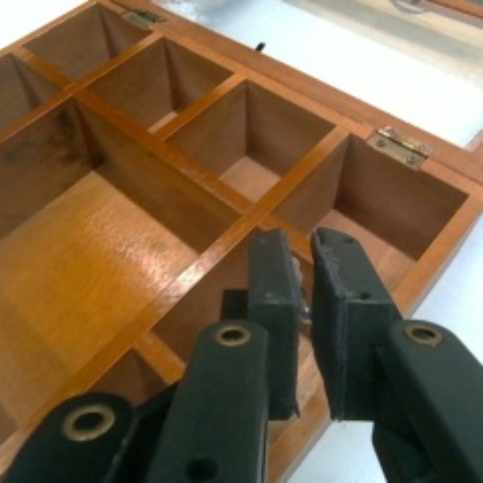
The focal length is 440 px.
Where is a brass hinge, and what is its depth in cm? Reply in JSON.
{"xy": [395, 145], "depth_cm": 18.9}
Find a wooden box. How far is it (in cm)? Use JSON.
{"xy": [59, 194], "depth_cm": 24.9}
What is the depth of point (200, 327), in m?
0.180
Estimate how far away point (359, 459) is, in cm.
17.0
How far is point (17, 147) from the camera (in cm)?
21.5
